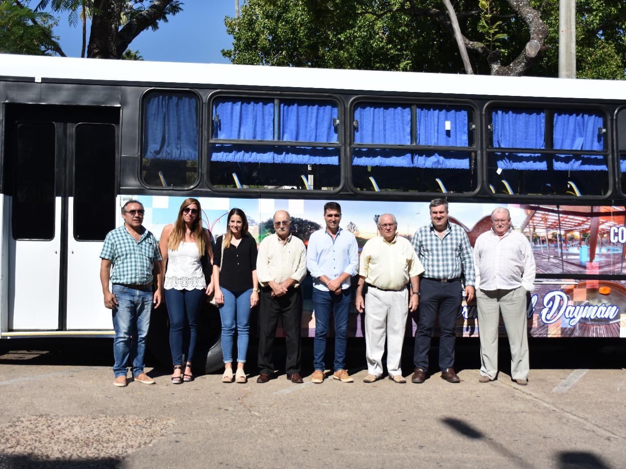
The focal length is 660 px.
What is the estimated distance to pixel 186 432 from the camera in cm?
516

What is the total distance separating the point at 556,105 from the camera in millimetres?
7350

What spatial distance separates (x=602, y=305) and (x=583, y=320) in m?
0.28

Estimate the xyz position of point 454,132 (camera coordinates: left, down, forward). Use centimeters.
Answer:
(-154, -111, 719)

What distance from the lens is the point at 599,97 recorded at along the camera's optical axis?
24.4 feet

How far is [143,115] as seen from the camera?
22.6ft

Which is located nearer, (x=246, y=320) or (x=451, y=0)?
(x=246, y=320)

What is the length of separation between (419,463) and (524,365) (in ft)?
9.78

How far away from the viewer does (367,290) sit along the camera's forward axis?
7.12 m

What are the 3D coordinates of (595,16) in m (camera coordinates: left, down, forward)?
(-7.57, -5.86, 17.73)

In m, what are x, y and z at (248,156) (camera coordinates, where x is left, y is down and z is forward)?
(0.67, -0.82, 6.91)

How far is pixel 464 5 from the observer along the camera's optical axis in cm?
1766

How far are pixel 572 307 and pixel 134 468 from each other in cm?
503

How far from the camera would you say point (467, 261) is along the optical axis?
7.04 meters

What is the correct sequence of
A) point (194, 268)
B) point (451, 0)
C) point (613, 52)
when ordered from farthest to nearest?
point (613, 52) > point (451, 0) > point (194, 268)

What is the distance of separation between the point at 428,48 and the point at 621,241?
1222cm

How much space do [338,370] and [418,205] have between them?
1.97 metres

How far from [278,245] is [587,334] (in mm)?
3593

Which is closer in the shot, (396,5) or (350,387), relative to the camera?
(350,387)

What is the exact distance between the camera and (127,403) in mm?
5976

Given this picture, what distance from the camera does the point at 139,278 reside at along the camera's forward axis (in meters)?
6.47

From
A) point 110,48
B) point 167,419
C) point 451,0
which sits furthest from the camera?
point 451,0

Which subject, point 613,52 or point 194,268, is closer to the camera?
point 194,268
